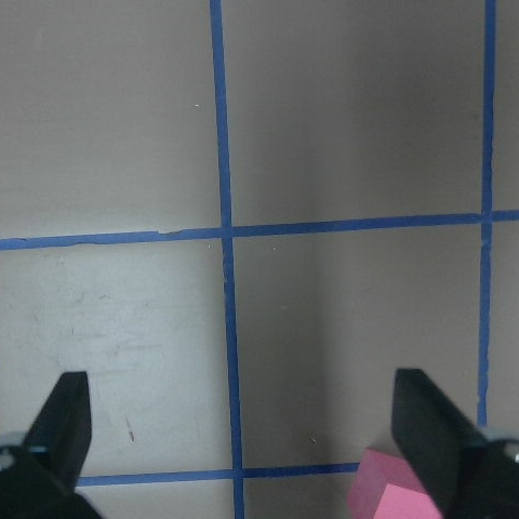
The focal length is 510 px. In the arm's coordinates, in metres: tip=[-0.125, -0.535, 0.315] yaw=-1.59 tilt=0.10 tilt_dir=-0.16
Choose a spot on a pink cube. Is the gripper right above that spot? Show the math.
Pink cube: at (390, 487)
Where the gripper would land: (220, 264)
Offset right in the image ≈ 0.142 m
Offset up in the image ≈ -0.187 m
Image right, in the arm's axes = (cos(yaw), sin(yaw)) = (cos(-1.59), sin(-1.59)) = (-0.019, -1.000)
Image up, in the arm's axes = (-sin(yaw), cos(yaw)) = (1.000, -0.019)
Move = offset right × image right + offset up × image up = 0.142 × (-0.019, -1.000) + (-0.187) × (1.000, -0.019) = (-0.190, -0.138) m
Target = tip + move = (-0.125, -0.535) + (-0.190, -0.138) = (-0.315, -0.673) m
Distance to move = √((-0.190)² + (-0.138)²) = 0.235 m
Lined up (within 0.02 m)? 0.235 ≥ 0.02, so no
